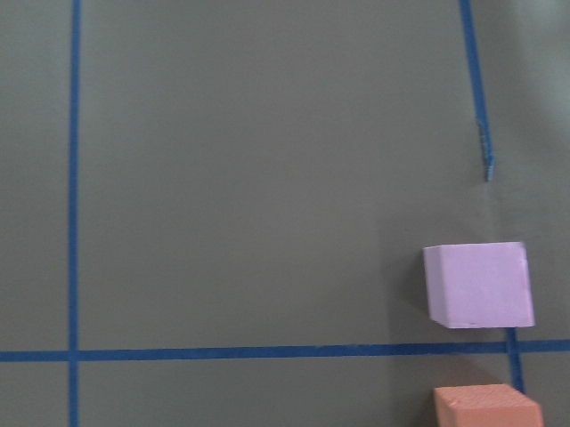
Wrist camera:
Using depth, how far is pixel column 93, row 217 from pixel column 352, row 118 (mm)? Going straight from pixel column 93, row 217 to pixel column 352, row 118 covers 273 millimeters.
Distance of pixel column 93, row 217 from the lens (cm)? In this image, the depth of pixel column 93, row 217 is roughly 41.4 centimeters.
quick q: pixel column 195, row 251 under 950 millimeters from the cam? Yes.
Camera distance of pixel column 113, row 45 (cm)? The range from the camera to pixel column 113, row 45 is 43.4 centimeters.
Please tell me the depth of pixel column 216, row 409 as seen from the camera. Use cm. The depth of pixel column 216, row 409 is 37.7 centimeters.
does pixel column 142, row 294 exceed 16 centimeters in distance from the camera Yes.
